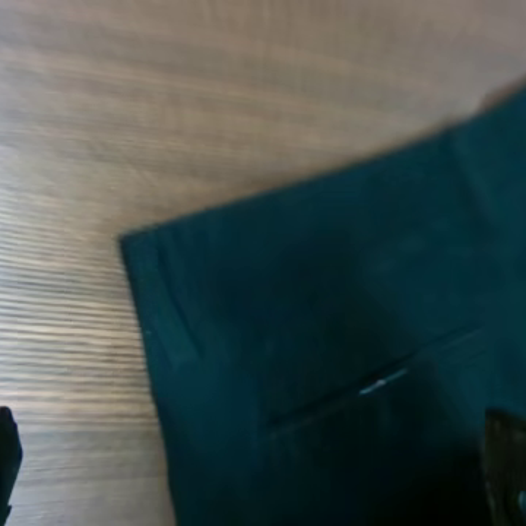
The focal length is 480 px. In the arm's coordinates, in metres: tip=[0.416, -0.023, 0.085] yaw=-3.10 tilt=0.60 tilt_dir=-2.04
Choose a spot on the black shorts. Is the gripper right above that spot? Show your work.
Black shorts: at (477, 275)
Going straight down, the gripper lands at: (171, 361)
Error right in the picture ≈ 0.157 m
Error up in the picture ≈ 0.038 m
Picture right, in the arm's axes = (cos(yaw), sin(yaw)) = (cos(-3.10), sin(-3.10)) = (-0.999, -0.042)
Picture up, in the arm's axes = (-sin(yaw), cos(yaw)) = (0.042, -0.999)
Move = error right · picture right + error up · picture up = 0.157 · (-0.999, -0.042) + 0.038 · (0.042, -0.999) = (-0.155, -0.045) m
Target = tip + move = (0.416, -0.023) + (-0.155, -0.045) = (0.261, -0.068) m
Length of the move = √((-0.155)² + (-0.045)²) = 0.161 m
Lined up (within 0.02 m)? 0.161 ≥ 0.02, so no
